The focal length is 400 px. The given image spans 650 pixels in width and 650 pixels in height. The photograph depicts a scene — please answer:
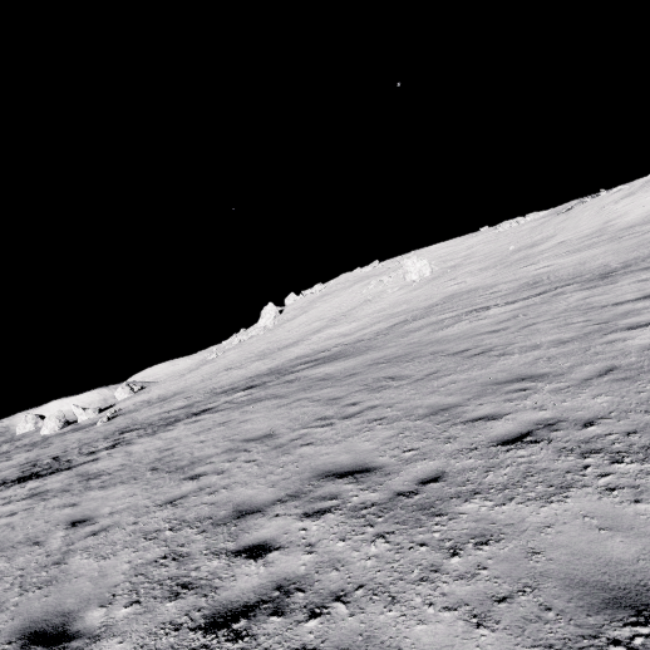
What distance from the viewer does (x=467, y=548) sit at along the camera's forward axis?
142 inches

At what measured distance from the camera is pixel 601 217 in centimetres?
3388

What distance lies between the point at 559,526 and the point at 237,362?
39.1 meters

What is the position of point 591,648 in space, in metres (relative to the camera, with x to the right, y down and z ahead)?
(1.56, 1.91, 2.43)

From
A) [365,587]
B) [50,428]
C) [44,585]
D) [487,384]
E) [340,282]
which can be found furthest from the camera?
[340,282]

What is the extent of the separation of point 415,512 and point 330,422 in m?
4.83

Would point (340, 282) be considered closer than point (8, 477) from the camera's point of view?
No

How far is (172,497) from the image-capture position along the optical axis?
730cm

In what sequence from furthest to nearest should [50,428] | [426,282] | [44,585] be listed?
[50,428], [426,282], [44,585]

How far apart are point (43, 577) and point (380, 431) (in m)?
5.80

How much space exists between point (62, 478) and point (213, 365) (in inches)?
1326

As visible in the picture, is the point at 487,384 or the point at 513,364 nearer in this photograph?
the point at 487,384

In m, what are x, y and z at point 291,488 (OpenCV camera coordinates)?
(-0.52, 2.53, 6.07)

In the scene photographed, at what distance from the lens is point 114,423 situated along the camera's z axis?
93.1ft

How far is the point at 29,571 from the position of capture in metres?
5.84

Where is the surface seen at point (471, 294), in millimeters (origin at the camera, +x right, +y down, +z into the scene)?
(9090, -1854, 26052)

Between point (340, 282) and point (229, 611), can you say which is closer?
point (229, 611)

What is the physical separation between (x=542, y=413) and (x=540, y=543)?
309 cm

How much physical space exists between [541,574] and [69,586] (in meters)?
5.59

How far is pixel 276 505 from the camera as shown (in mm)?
5644

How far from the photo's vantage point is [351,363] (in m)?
16.9

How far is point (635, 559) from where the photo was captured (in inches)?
118

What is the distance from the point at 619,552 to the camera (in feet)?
10.2
